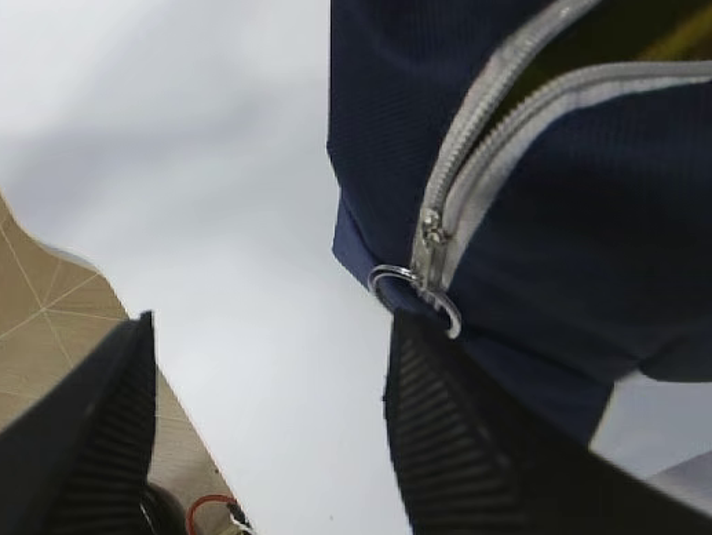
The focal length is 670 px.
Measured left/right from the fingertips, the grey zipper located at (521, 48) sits 2 in to the right.
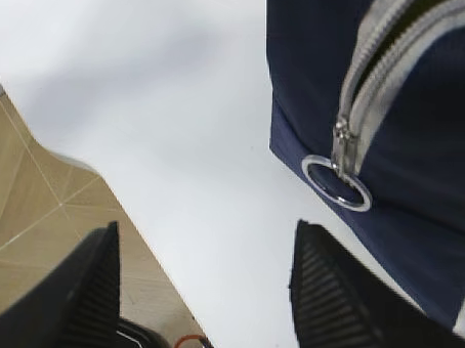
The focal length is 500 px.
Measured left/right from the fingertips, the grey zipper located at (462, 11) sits 2 in to the right.
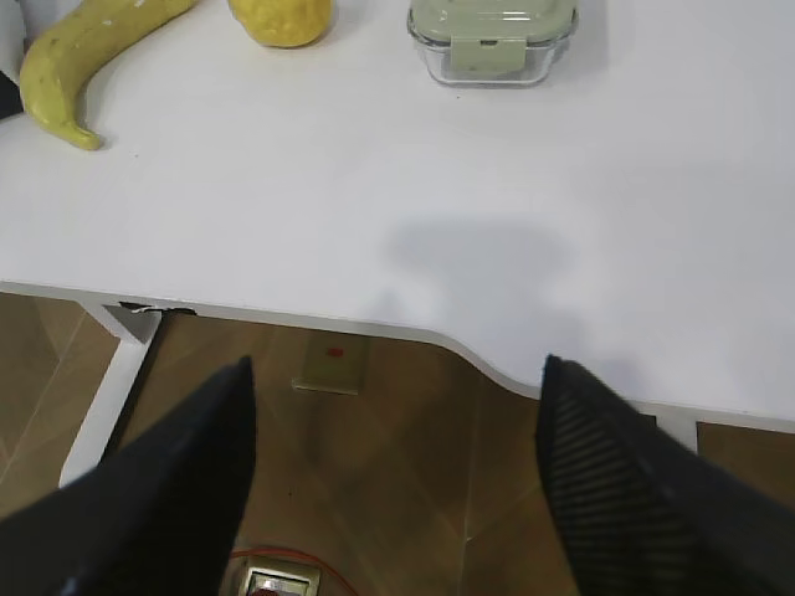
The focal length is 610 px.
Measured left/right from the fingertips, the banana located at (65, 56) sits 9 in to the left.
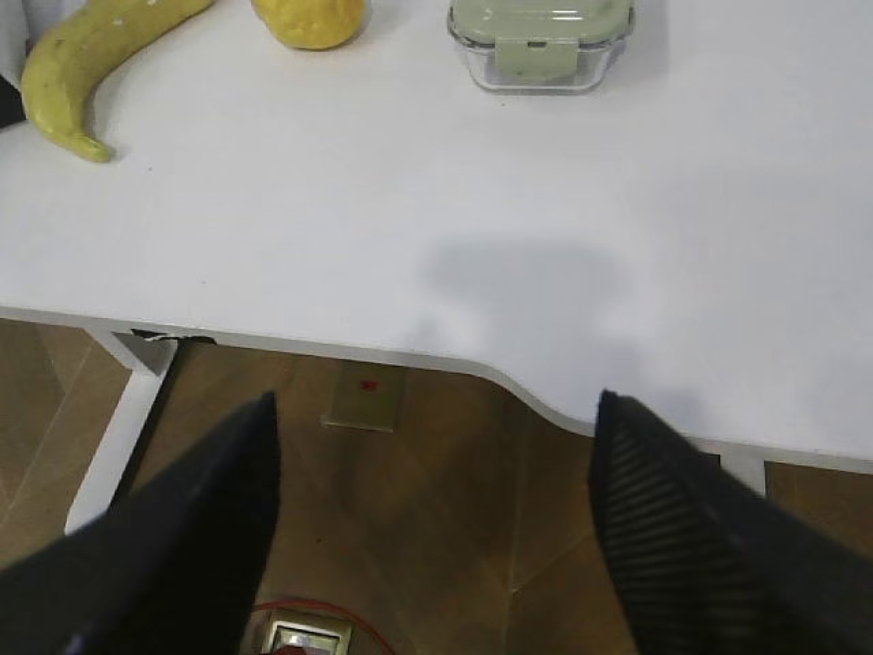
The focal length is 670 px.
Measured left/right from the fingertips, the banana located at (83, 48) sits 9 in to the left.
